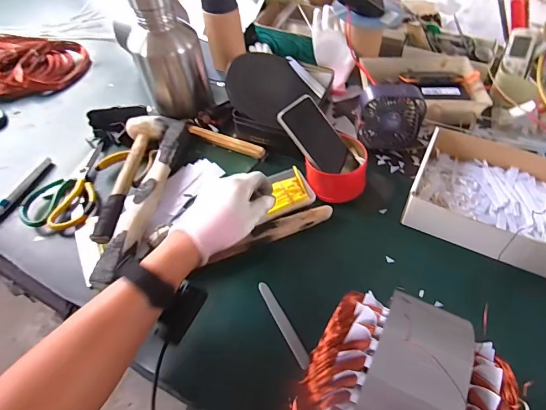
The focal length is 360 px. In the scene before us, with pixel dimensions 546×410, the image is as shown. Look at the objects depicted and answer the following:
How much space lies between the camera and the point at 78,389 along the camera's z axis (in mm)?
363

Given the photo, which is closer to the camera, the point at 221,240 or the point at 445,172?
the point at 221,240

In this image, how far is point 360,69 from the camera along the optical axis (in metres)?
0.76

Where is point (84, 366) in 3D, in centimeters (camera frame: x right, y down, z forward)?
(-17.0, 14.8, 36.4)

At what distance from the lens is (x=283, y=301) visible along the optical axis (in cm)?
51.9

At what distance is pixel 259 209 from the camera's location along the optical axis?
1.596ft

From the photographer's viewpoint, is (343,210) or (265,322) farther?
(343,210)

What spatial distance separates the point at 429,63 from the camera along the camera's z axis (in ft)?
2.56

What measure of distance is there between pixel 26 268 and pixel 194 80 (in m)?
0.42

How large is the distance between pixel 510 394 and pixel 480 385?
0.074 ft

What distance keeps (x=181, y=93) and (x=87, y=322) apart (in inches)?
19.15

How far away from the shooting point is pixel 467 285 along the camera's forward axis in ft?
1.64

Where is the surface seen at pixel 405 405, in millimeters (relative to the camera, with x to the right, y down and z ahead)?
(98, 146, 258)

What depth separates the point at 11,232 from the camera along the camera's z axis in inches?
24.80

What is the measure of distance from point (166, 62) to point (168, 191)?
240 millimetres

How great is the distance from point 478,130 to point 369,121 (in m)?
0.24

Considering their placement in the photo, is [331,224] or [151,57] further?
[151,57]

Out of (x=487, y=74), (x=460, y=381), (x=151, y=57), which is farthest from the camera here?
(x=487, y=74)

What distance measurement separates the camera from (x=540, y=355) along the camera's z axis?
0.44m

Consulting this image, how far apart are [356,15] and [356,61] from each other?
9.0cm

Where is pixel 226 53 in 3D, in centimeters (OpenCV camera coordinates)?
(-10.2, -35.1, 84.5)

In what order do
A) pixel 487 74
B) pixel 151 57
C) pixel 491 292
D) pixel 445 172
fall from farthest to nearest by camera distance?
pixel 487 74 → pixel 151 57 → pixel 445 172 → pixel 491 292

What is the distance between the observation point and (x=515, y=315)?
1.565ft
